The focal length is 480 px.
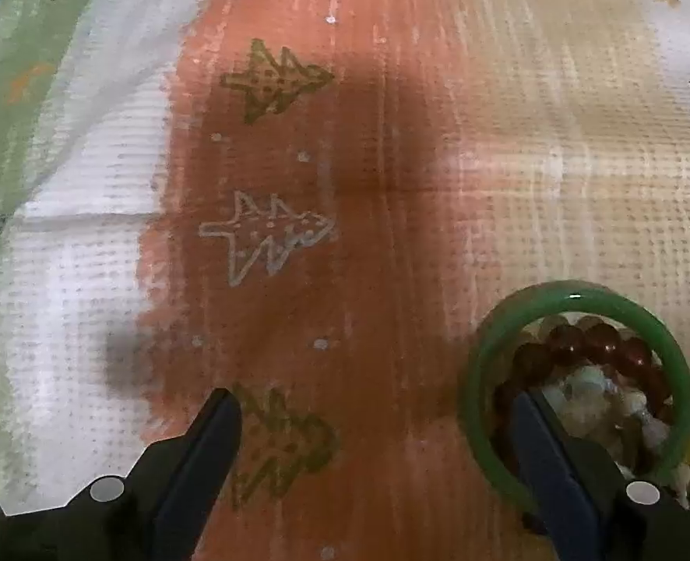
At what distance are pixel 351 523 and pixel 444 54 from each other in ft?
0.545

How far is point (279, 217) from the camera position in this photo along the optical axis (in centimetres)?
15.2

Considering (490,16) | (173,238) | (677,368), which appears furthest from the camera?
(490,16)

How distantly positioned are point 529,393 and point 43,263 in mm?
165

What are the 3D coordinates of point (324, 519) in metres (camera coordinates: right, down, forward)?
(-0.007, 0.068, 0.124)

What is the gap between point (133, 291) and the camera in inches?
5.79

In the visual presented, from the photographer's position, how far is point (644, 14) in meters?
0.169

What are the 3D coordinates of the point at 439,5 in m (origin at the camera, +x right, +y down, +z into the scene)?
(0.038, -0.115, 0.175)

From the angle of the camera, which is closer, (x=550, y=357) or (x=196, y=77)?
(x=550, y=357)

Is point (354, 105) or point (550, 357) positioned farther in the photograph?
point (354, 105)

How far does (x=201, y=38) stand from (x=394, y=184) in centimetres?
10.5

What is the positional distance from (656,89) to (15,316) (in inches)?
10.61

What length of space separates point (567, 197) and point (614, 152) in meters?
0.029

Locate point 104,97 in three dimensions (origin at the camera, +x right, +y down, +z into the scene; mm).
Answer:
(-101, -75, 172)

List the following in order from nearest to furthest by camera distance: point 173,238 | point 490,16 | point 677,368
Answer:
point 677,368 → point 173,238 → point 490,16

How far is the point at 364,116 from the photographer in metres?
0.161

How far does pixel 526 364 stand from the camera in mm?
136

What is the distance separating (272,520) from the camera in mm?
125

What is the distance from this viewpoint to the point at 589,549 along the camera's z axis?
0.064m

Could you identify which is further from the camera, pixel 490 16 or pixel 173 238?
pixel 490 16

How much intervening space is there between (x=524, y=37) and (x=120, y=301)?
7.19 inches

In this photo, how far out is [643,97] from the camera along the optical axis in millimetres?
156

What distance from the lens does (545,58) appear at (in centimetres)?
16.4
